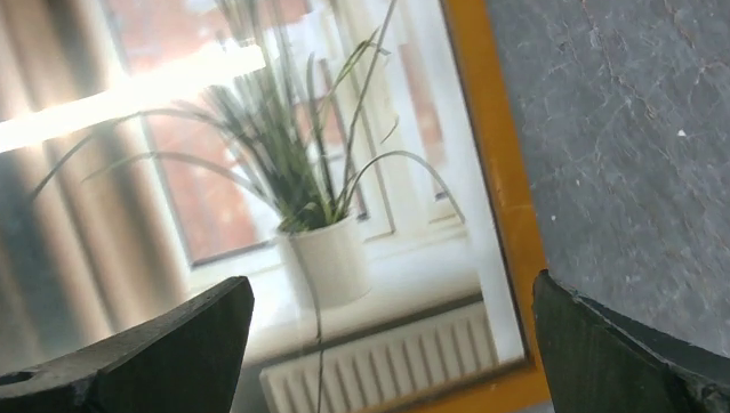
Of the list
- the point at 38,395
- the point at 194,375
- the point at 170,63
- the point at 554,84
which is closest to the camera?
the point at 38,395

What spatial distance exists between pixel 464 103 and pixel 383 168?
5.8cm

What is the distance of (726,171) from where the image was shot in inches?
11.66

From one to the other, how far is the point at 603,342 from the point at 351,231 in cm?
18.8

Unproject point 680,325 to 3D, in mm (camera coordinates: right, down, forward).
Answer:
(203, 77, 301)

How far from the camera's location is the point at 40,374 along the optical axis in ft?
0.256

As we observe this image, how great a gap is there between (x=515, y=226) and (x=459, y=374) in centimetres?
9.4

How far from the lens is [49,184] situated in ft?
0.848

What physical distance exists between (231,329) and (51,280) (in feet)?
0.597

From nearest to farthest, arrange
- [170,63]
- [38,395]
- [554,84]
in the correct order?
[38,395] < [170,63] < [554,84]

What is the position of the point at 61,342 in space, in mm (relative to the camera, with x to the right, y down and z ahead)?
(-159, 72, 265)

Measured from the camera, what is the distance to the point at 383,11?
0.267 meters

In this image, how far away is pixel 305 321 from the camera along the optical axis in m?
0.274

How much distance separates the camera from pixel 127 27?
0.257 meters

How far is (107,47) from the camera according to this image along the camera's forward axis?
0.257 metres

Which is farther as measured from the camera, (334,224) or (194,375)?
(334,224)

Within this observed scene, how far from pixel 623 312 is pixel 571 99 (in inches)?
5.35

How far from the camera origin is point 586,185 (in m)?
0.290

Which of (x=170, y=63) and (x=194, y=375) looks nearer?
(x=194, y=375)

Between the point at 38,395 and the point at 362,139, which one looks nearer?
the point at 38,395

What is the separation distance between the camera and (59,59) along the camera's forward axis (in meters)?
0.255

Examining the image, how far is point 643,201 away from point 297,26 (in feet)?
0.745

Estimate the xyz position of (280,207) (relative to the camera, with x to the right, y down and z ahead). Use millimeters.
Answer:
(-45, 1, 269)
